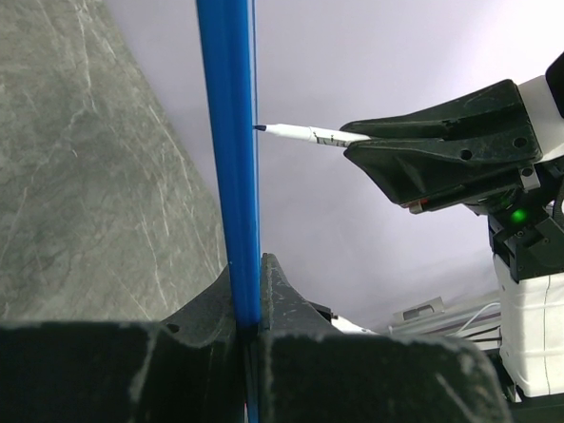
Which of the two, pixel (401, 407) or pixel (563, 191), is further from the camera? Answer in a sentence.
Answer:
It's pixel (563, 191).
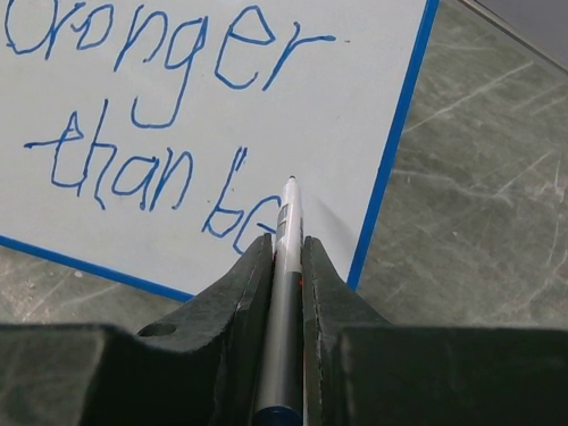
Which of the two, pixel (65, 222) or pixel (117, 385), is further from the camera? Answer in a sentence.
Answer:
It's pixel (65, 222).
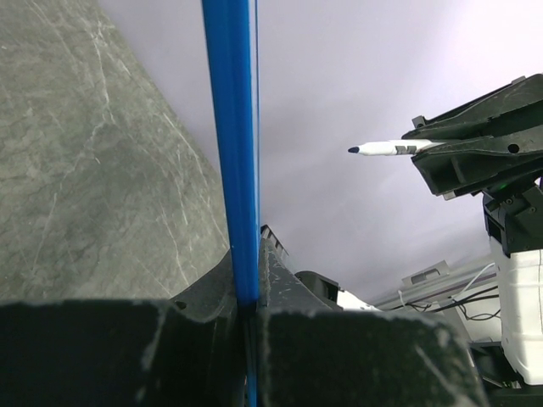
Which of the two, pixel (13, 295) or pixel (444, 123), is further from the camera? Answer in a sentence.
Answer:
It's pixel (13, 295).
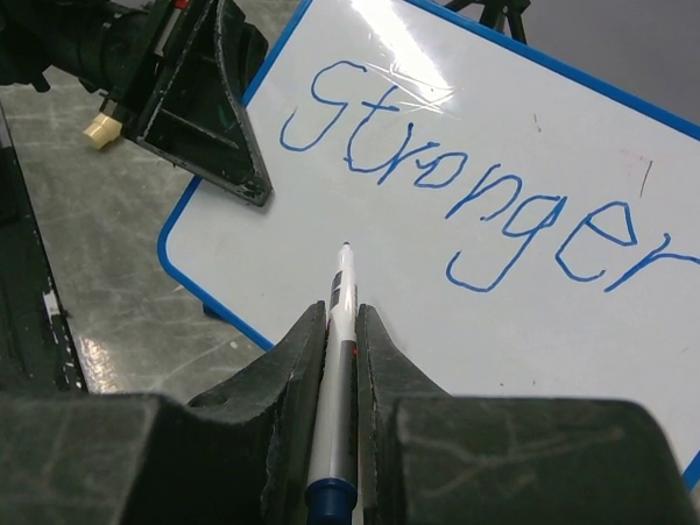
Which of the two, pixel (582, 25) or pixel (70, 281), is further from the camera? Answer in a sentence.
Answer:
It's pixel (582, 25).
